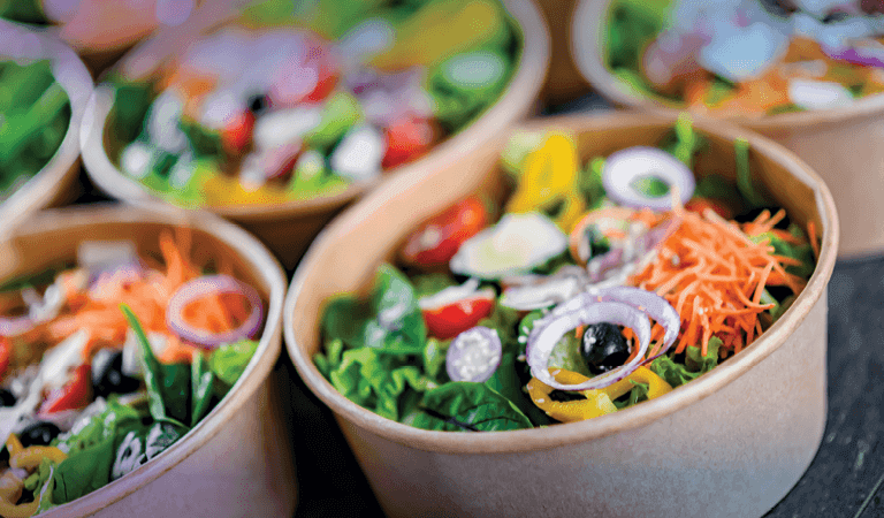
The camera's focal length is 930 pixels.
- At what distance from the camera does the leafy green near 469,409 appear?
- 24.4 cm
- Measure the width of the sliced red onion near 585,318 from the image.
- 3.3 cm
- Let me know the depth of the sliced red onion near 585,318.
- 24.6 cm
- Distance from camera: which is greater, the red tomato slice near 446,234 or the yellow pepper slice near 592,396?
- the red tomato slice
